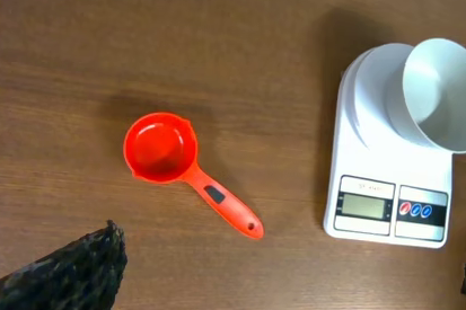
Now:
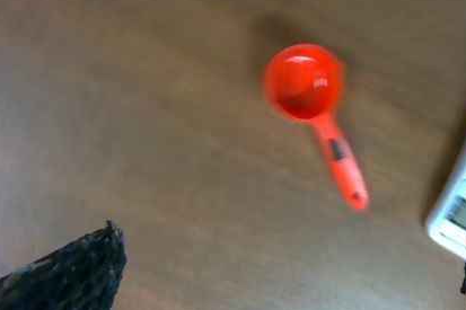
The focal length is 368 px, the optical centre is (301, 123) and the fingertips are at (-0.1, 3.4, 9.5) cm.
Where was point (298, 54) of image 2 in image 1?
[149, 124]
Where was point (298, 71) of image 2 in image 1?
[154, 139]
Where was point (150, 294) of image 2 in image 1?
out of view
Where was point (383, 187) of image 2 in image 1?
[273, 209]
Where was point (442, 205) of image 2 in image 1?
[330, 204]
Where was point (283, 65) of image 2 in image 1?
[139, 138]
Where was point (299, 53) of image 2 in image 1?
[149, 123]
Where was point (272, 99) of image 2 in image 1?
[136, 172]
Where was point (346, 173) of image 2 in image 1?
[233, 210]
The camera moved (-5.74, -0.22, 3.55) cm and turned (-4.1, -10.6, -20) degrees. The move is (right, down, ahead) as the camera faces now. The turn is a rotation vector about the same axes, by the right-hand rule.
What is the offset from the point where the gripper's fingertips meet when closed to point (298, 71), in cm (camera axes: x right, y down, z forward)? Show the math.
Match in image 1: (154, 139)
Lens distortion: small
Without the rotation = (154, 139) rotated by (4.1, 10.6, 20) degrees = (234, 76)
Disparity in x = 234 - 298 = -64 px
Pixels from centre = 234 - 301 = -67 px
Depth = (focal length * move right - pixels from centre * move ahead) / disparity = (368 * (-5.74) - (-67) * 3.55) / (-64) = (-2112.32 - (-237.85)) / (-64) = -1874.47 / (-64) = 29.3 cm
Right of the camera = (x - centre x) * depth / focal length = (298 - 301) * 29.3 / 368 = -0.2 cm
Down from the camera = (y - centre y) * depth / focal length = (71 - 123) * 29.3 / 368 = -4.1 cm
From the fingertips = (right, down, depth) - fingertips = (-0.2, -4.1, 29.3) - (-0.1, 3.4, 9.5) = (-0.1, -7.5, 19.8) cm
Would closing now pinch that exact spot? no
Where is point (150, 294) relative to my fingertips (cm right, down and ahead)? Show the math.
Match in image 1: out of view, so can't triangulate
Depth by eye ~ 27.7 cm
Right of the camera ~ -11.5 cm
Down from the camera ~ 13.1 cm
From the fingertips = (right, down, depth) - fingertips = (-11.5, 13.1, 27.7) - (-0.1, 3.4, 9.5) = (-11.4, 9.7, 18.2) cm
Would closing now pinch that exact spot? no
